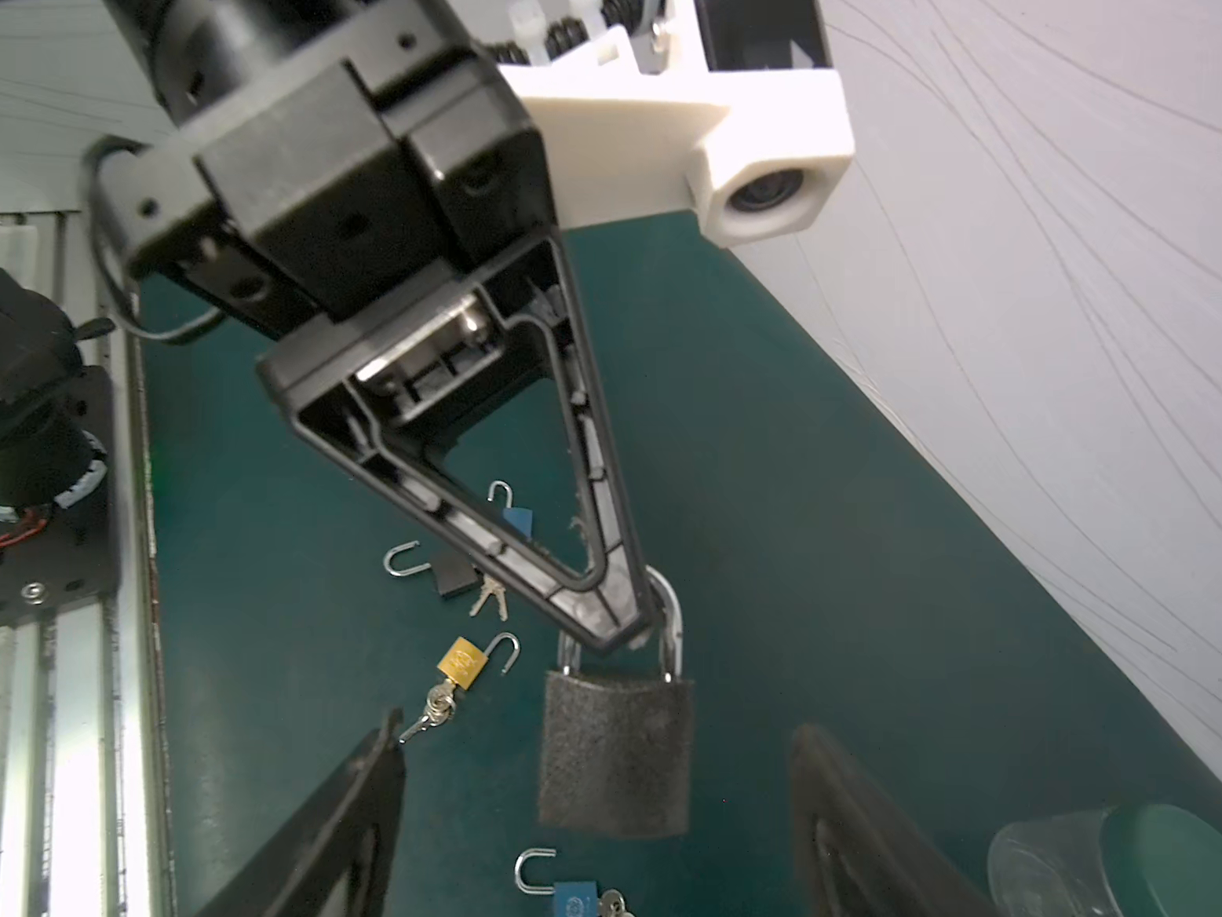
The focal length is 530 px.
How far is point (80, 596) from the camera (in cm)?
32.9
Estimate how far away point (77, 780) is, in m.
0.286
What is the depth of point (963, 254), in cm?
54.7
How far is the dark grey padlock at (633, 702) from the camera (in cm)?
10.7
